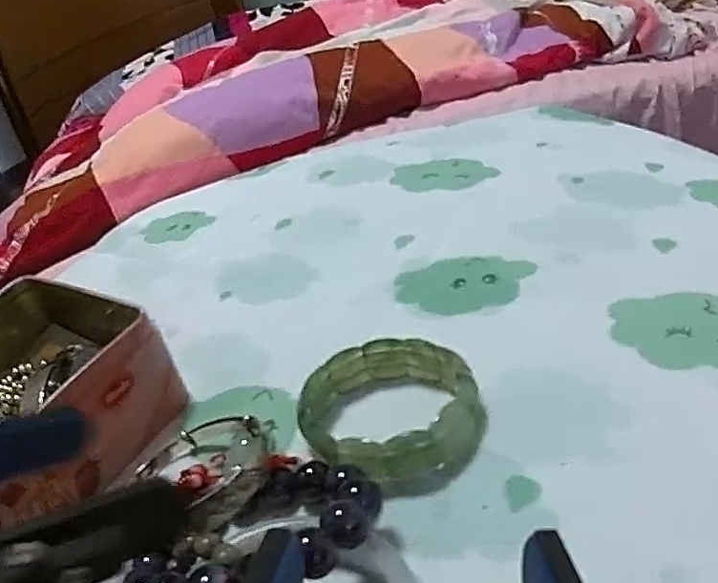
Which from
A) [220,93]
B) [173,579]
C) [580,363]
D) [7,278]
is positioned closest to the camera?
[173,579]

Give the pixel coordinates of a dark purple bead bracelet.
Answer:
(341, 510)

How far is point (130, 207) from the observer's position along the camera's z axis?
87.7 cm

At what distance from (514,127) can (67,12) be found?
3.182 meters

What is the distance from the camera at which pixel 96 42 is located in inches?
110.23

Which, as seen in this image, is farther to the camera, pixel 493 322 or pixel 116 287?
pixel 116 287

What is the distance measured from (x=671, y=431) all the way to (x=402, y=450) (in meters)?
0.088

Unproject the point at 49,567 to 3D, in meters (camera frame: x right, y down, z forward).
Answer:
(-0.063, 0.051, 0.095)

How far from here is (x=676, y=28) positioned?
3.498ft

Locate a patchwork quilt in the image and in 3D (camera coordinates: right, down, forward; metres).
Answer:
(374, 71), at (0.022, -0.392, 0.984)

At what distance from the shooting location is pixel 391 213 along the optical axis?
33.7 cm

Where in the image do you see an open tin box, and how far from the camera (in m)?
(40, 338), 0.328 m

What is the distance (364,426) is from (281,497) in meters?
0.048

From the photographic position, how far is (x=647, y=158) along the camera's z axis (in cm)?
31.8

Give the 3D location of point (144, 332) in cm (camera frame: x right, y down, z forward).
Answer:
(-8.8, 1.4, 22.9)

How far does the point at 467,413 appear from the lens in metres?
0.185

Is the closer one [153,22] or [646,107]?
[646,107]

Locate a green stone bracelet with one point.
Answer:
(390, 409)

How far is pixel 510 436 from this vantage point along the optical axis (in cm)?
18.5

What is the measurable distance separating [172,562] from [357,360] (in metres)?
0.105

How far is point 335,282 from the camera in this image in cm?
29.5
